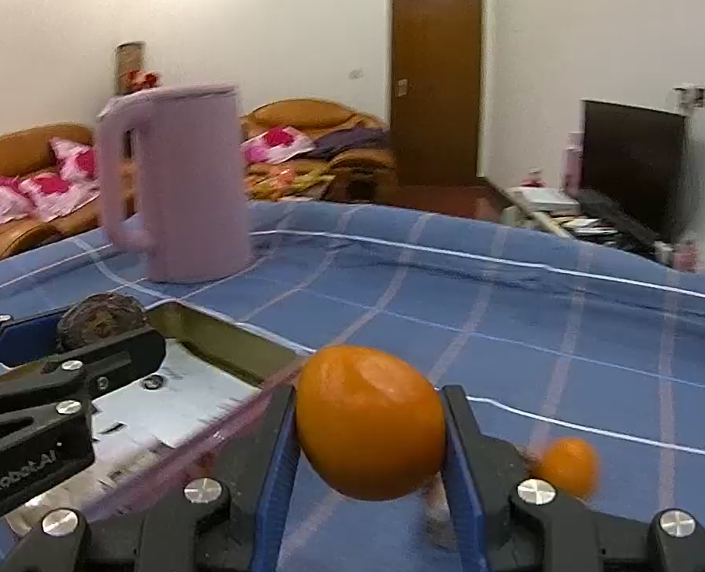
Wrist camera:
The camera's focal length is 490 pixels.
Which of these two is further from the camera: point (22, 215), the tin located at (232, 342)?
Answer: point (22, 215)
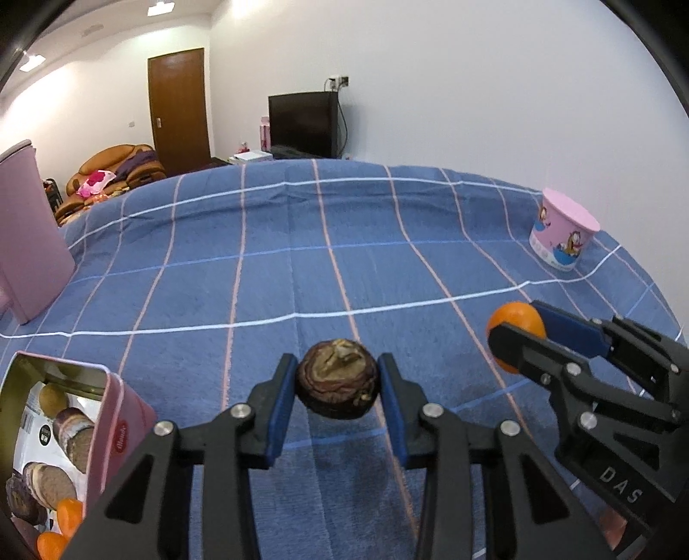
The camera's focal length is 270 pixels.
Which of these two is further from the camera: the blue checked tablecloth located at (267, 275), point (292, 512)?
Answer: the blue checked tablecloth located at (267, 275)
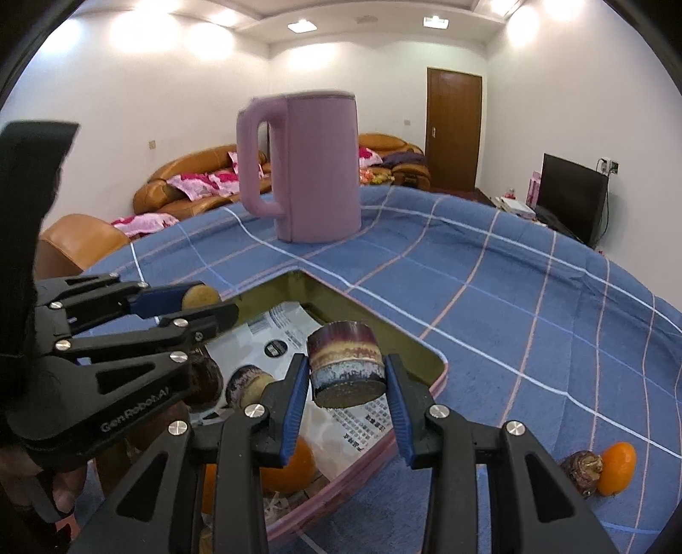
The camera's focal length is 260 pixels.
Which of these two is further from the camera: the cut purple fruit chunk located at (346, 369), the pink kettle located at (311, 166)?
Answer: the pink kettle
